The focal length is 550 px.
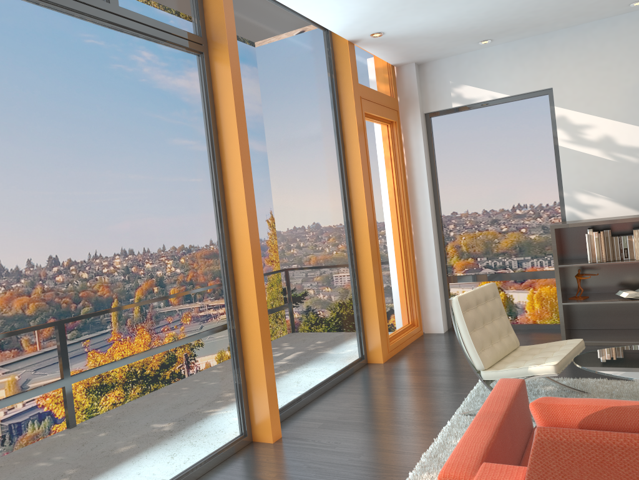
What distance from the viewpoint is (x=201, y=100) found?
3.65 meters

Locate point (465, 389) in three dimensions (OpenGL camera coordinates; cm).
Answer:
(115, -121, -434)

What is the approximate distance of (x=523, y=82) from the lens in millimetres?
5960

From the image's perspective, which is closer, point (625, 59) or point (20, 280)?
point (20, 280)

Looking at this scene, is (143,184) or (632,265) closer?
(143,184)

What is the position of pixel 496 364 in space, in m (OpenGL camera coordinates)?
(1.19, -0.87, -3.73)

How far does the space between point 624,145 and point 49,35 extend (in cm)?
522

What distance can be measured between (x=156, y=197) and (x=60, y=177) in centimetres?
62

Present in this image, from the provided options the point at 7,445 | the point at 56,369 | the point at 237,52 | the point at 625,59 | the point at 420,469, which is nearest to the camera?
the point at 7,445

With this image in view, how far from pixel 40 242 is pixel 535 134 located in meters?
5.13

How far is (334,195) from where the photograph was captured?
5.23 metres

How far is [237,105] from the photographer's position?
3.67 meters

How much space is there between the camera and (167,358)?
3.18m

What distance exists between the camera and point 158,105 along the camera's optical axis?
3298 millimetres

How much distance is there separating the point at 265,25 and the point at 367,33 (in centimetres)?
119

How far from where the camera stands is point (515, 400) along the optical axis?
222 centimetres

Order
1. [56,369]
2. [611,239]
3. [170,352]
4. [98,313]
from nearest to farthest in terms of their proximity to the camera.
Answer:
[56,369] < [98,313] < [170,352] < [611,239]

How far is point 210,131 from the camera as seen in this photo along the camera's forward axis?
368 centimetres

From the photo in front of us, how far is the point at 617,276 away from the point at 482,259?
1.39 meters

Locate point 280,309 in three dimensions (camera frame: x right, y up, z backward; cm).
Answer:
(-30, -57, -425)

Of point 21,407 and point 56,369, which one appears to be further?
point 56,369

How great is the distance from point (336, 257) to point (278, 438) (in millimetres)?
1878

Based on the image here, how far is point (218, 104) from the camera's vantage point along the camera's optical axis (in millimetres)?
3704
